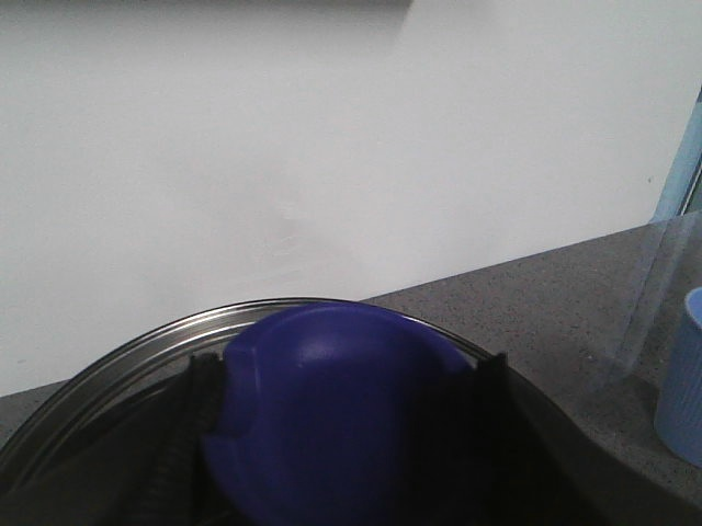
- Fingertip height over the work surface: 22 cm
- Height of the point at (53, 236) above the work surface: 11 cm
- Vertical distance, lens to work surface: 31 cm
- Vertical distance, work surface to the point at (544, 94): 17 cm
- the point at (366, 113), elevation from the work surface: 17 cm
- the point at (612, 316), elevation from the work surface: 0 cm
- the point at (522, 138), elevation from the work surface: 13 cm
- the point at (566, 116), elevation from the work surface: 15 cm
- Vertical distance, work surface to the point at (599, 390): 0 cm
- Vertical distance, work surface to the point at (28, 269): 9 cm
